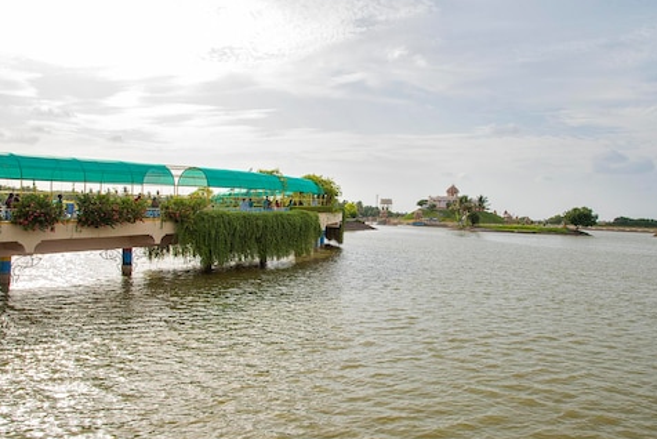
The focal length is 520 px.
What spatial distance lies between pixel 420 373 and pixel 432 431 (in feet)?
12.5

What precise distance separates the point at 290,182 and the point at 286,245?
47.1 ft

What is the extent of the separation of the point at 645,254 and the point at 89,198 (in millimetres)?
78665

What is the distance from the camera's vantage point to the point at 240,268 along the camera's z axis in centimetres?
3734

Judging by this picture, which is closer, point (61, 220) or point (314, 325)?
point (314, 325)

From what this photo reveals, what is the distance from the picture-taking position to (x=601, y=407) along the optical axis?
12.6 meters

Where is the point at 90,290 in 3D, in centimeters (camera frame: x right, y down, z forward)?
(-1211, 364, 2643)

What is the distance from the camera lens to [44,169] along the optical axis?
1066 inches

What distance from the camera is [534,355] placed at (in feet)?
56.0

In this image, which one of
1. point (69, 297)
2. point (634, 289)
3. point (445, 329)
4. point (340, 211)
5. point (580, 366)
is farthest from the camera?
point (340, 211)

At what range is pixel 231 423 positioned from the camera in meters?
10.8

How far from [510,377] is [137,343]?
11.7 metres

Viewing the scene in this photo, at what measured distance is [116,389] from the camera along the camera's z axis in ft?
41.3

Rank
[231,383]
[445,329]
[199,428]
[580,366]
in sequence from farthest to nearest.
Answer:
1. [445,329]
2. [580,366]
3. [231,383]
4. [199,428]

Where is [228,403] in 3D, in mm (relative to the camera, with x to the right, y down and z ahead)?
(-2322, 4281, 11918)

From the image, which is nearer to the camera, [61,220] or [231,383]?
[231,383]

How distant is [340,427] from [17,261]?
32.9 metres

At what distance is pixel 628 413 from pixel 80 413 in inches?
499

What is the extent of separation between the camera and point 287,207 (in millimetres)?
47675

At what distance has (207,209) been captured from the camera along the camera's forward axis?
33.1m

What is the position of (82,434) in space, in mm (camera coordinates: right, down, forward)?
(-4857, 4237, 10126)

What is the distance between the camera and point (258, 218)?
36.5 metres

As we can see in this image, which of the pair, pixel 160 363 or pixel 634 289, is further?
pixel 634 289
